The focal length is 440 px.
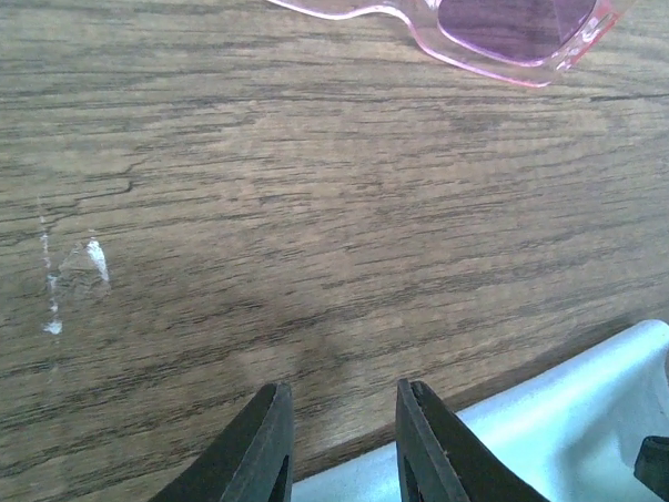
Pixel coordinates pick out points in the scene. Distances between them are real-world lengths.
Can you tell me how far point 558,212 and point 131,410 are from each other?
0.150m

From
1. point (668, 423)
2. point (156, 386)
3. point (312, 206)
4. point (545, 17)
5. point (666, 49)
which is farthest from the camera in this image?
point (666, 49)

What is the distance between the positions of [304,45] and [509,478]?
0.130 m

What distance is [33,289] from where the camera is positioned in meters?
0.101

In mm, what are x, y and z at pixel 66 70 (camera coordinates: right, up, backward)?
(-71, 48, -114)

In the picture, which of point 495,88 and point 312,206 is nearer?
point 312,206

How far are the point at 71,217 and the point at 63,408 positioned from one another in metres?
0.045

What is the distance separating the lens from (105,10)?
0.121 meters

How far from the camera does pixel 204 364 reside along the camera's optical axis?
0.109 meters

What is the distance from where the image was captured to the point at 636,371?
14.1 centimetres

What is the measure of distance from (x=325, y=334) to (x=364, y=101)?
0.248 ft

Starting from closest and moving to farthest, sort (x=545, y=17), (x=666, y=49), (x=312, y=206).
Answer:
(x=312, y=206) → (x=545, y=17) → (x=666, y=49)

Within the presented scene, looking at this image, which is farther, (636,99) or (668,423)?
(636,99)

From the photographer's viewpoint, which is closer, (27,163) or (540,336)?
(27,163)

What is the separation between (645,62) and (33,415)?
0.852 feet

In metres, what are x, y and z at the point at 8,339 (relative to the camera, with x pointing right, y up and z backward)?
(-0.073, -0.020, -0.098)

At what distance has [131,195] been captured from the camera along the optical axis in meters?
0.112

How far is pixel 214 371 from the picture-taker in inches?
4.30

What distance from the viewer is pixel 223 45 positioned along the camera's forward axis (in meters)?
0.130

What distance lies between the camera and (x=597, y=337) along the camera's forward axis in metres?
0.149

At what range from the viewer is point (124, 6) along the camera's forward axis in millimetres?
123

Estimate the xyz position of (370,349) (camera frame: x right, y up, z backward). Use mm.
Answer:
(10, -28, -123)

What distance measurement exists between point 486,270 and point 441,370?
3.7 cm
